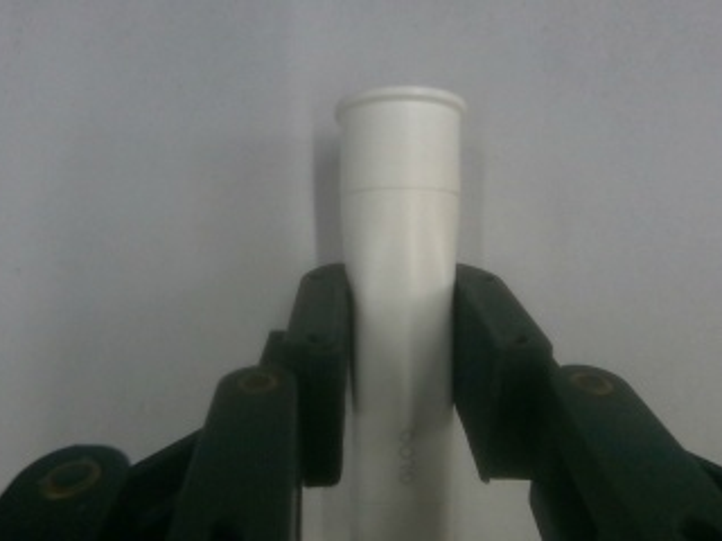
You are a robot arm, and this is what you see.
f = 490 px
Looking at this photo, is point (104,386) farther from the camera than the white plastic tube seen at (400,226)? True or false?
true
I want to know how far point (168,86) is from the camera.
It's about 11.8 cm away.
Looking at this photo, what's the depth of point (294,411)?
6.0 cm or so.
Checking: how far is point (583,332) from my camera right now?
Depth: 12.0 cm.
What depth does the camera see point (626,109) at?
I'd say 12.6 cm.
How distant is point (168,86) from the white plastic tube seen at (400,226)?
My estimate is 7.7 cm.
Point (404,43) from point (104,386), distance?
11.0 cm or so.
